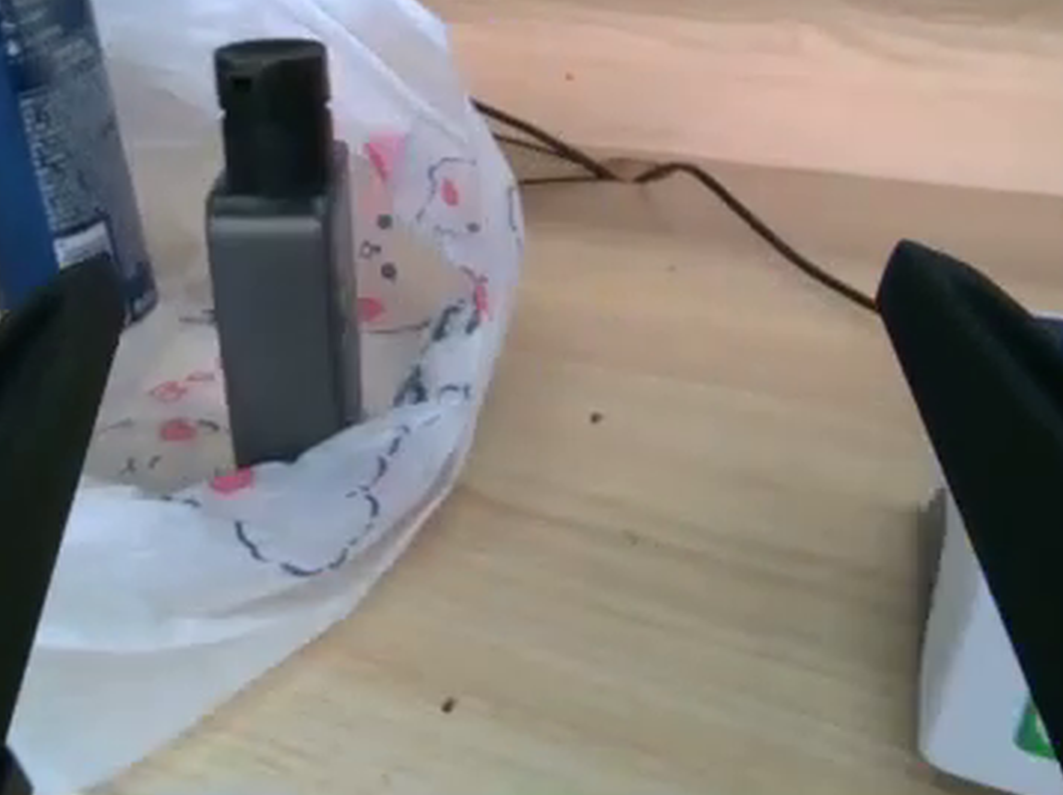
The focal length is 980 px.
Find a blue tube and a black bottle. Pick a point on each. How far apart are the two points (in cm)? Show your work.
Blue tube: pixel (19, 19), depth: about 30.2 cm
Black bottle: pixel (278, 230), depth: about 26.4 cm
Offset in the image plane: about 11.1 cm
Depth offset = 30.2 - 26.4 = 3.8 cm
Straight-line distance = sqrt(offset in the image plane^2 + depth offset^2) = sqrt(11.1^2 + 3.8^2) = 11.7 cm
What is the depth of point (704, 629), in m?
0.27
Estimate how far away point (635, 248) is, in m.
0.48
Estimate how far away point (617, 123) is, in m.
0.62
